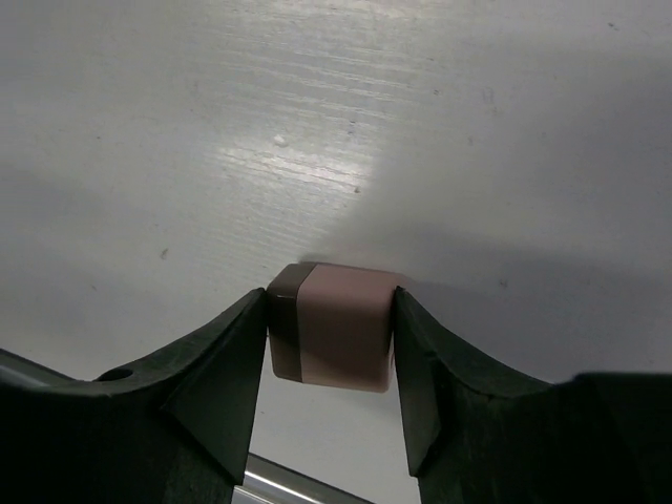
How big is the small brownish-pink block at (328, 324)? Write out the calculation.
True span ≈ 4.2 cm
Opposite edges: (269, 318), (390, 332)
Span in the image = √((390 - 269)² + (332 - 318)²) = 122 px
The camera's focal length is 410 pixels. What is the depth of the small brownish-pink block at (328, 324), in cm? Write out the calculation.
Depth = focal length × true span / span in the image = 410 × 4.2 / 122 = 14.1 cm
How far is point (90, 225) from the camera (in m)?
0.197
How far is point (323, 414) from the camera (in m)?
0.193
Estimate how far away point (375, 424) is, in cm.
18.5
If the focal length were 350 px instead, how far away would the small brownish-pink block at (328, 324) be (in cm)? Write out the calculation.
Depth = focal length × true span / span in the image = 350 × 4.2 / 122 = 12.0 cm
